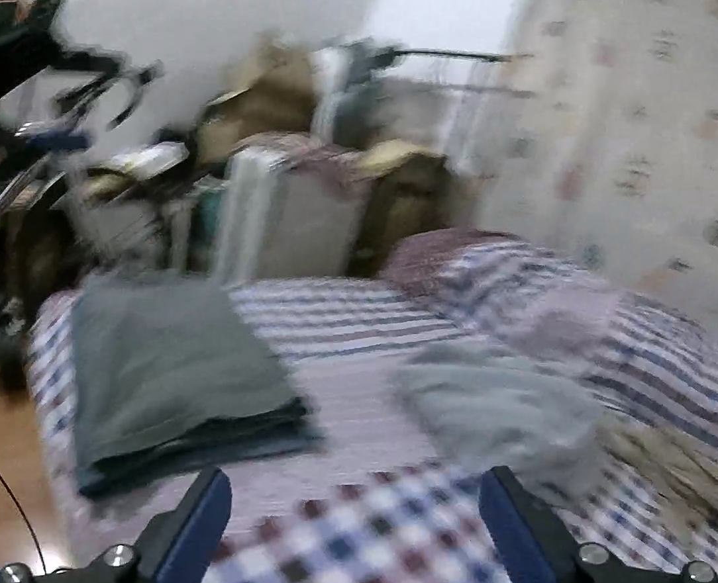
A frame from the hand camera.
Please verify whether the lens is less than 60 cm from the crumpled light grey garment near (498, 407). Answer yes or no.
Yes
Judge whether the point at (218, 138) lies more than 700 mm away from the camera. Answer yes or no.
Yes
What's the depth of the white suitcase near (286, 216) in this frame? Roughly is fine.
About 131 cm
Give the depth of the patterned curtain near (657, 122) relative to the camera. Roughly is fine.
About 108 cm
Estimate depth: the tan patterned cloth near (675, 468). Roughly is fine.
About 49 cm
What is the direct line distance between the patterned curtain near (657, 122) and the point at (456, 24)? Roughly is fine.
About 104 cm
